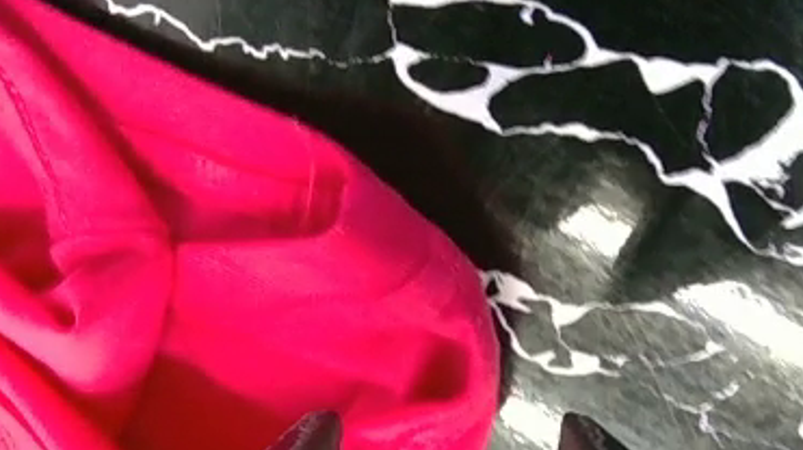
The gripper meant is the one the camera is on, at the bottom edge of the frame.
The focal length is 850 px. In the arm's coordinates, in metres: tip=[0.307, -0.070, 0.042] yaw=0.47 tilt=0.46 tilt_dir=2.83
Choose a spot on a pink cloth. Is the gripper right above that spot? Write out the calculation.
Pink cloth: at (61, 273)
Going straight down, the gripper lands at: (476, 381)
Offset right in the picture ≈ -0.084 m
Offset up in the picture ≈ 0.016 m
Picture right, in the arm's axes = (cos(yaw), sin(yaw)) = (cos(0.47), sin(0.47)) = (0.892, 0.453)
Picture up, in the arm's axes = (-sin(yaw), cos(yaw)) = (-0.453, 0.892)
Move = offset right · picture right + offset up · picture up = -0.084 · (0.892, 0.453) + 0.016 · (-0.453, 0.892) = (-0.082, -0.024) m
New position = tip + move = (0.307, -0.070) + (-0.082, -0.024) = (0.225, -0.094) m
Distance to move = √((-0.082)² + (-0.024)²) = 0.085 m
Lined up (within 0.02 m)? 0.085 ≥ 0.02, so no
